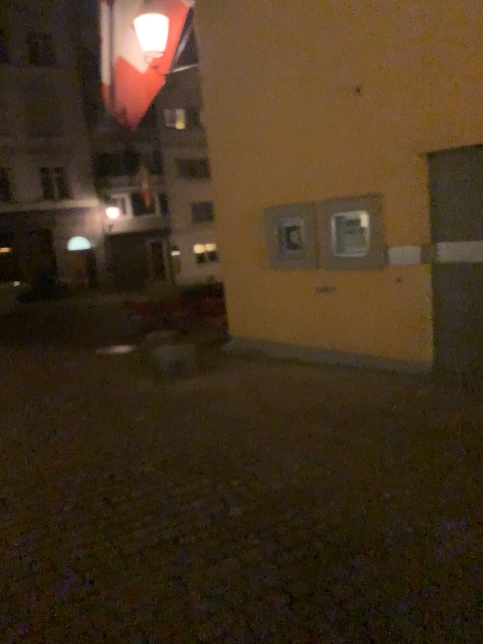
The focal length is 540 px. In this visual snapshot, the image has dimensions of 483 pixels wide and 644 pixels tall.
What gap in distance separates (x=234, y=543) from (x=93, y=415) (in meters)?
2.67

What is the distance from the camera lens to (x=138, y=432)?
4422 millimetres

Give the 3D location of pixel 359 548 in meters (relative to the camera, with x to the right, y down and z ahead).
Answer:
(0.56, 1.10, 2.56)

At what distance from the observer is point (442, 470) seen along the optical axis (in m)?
3.28

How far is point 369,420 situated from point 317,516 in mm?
1521

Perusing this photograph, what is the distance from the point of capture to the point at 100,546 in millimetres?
2756

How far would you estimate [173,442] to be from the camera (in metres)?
4.13

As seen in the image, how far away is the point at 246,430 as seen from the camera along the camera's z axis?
4.29 m

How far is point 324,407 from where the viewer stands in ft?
15.3

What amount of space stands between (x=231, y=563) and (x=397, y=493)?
108 centimetres

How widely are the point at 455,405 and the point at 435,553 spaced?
2.02 meters

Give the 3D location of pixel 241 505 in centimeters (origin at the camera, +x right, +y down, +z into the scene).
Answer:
(1, 107, 306)

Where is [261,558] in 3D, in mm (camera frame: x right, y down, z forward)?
(99, 1137, 2539)

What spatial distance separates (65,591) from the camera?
242cm

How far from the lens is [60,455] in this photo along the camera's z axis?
13.4 feet

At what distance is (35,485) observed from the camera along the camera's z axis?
3.60 m
